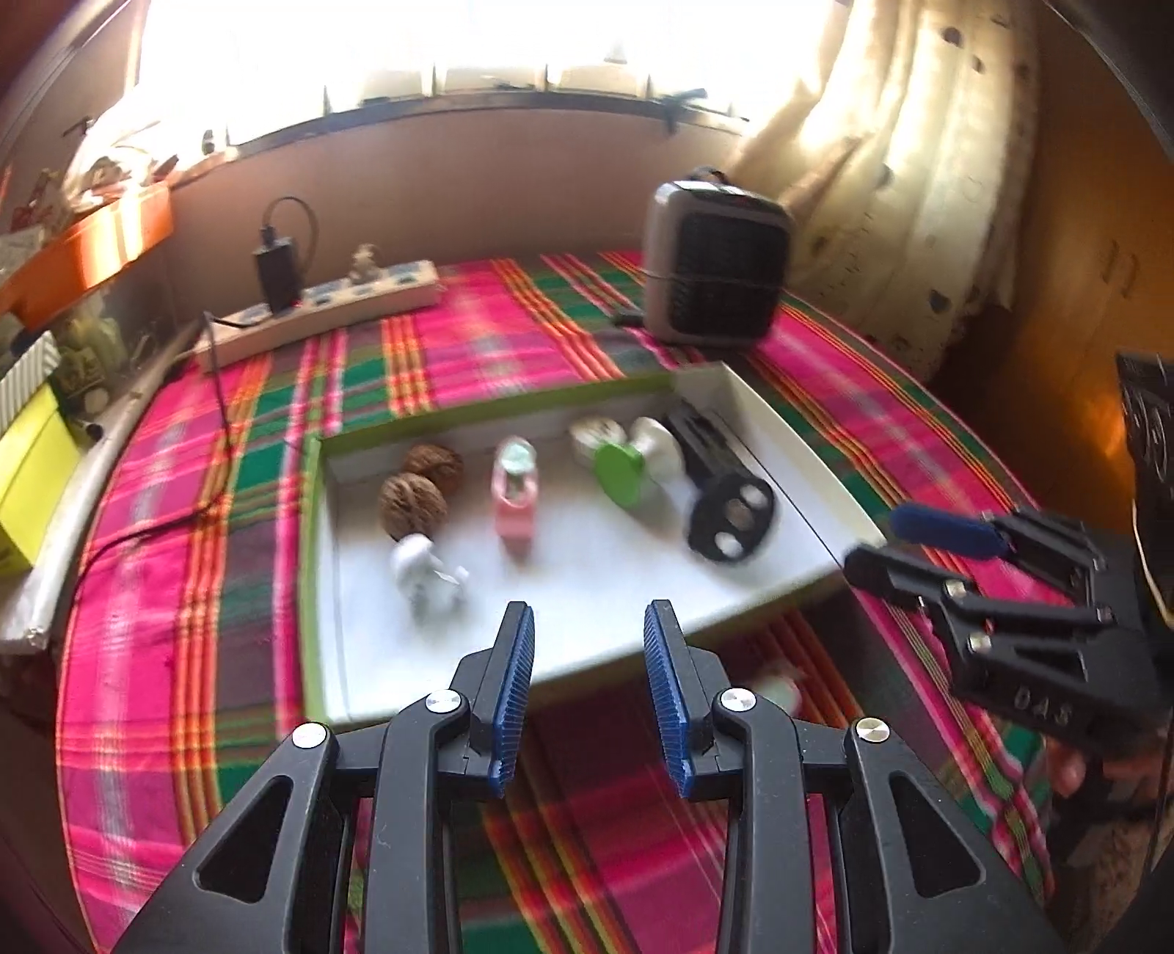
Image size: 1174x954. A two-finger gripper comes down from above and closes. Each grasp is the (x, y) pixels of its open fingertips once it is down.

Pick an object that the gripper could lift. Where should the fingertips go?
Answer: [[476, 502], [558, 500]]

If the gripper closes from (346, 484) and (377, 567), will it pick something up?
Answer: No

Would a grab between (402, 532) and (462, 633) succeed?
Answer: Yes

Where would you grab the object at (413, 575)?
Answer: [[380, 603], [465, 564]]

